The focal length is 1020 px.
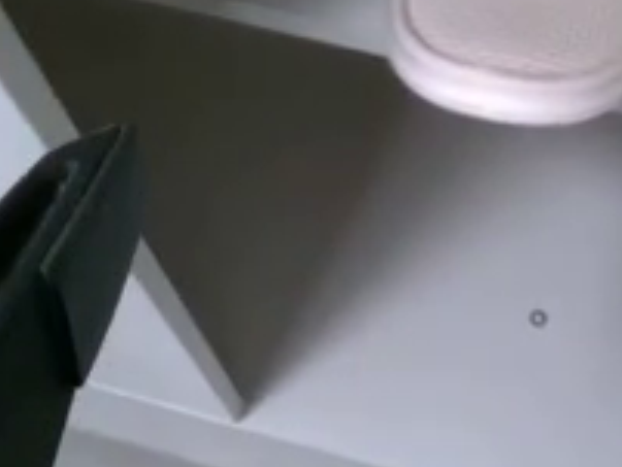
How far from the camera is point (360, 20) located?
0.308 metres

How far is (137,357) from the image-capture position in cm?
43.6

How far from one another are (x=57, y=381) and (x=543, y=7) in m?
0.216

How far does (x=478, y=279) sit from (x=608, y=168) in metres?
0.094

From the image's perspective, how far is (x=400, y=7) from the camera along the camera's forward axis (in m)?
0.298

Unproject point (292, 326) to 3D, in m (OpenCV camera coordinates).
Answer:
(-0.007, 0.046, 0.518)

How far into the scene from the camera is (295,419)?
50.1 cm

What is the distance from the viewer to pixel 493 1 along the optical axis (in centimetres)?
29.2

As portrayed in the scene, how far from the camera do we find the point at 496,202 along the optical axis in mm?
528

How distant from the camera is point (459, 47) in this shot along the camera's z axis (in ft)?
0.936

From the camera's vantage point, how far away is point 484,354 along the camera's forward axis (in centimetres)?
50.1

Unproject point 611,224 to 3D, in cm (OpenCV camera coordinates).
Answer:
(15.8, -0.5, 51.5)

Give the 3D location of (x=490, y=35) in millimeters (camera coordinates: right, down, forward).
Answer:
(52, -57, 286)

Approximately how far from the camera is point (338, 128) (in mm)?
557

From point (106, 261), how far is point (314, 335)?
39.7 cm
